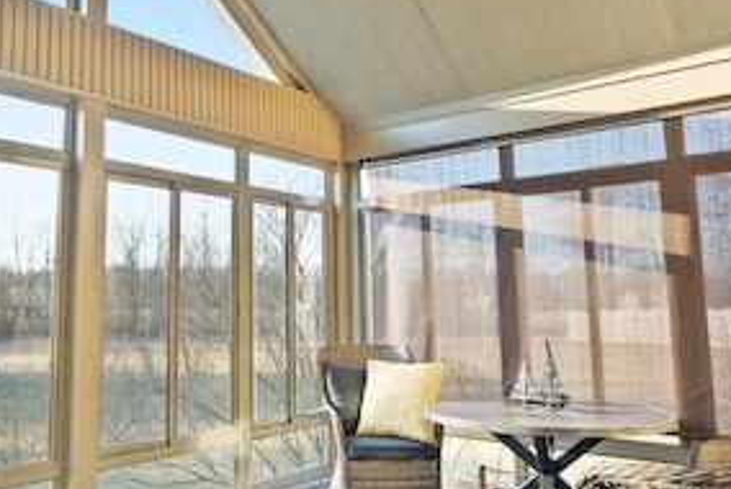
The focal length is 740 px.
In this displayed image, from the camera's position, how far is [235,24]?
18.4ft

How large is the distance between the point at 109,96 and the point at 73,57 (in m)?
0.32

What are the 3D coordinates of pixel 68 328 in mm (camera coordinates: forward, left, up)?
(4058, 1720, -482)

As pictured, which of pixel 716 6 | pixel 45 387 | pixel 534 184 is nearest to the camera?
pixel 45 387

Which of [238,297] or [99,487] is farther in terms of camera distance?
[238,297]

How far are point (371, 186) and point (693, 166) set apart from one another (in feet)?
7.79

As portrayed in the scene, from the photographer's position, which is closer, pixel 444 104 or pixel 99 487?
pixel 99 487

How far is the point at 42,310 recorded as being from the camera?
3947 millimetres

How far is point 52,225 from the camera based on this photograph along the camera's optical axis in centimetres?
403

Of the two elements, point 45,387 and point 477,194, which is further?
point 477,194

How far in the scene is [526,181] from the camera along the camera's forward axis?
564 centimetres

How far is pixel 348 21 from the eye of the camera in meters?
5.43

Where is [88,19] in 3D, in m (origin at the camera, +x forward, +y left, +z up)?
(4.24, 1.68, 1.37)

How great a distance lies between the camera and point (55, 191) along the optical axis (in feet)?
13.3

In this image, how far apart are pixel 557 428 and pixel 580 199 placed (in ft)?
6.83

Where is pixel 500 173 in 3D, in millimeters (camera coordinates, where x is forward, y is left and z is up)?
(5760, -952, 534)

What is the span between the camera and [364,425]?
198 inches

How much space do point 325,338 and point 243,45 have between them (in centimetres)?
247

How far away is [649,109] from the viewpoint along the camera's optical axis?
5.18m

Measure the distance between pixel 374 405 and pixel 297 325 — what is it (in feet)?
3.72

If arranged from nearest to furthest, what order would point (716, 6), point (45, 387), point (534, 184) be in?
point (45, 387) → point (716, 6) → point (534, 184)

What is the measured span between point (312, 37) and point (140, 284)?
92.9 inches

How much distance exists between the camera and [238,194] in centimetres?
545
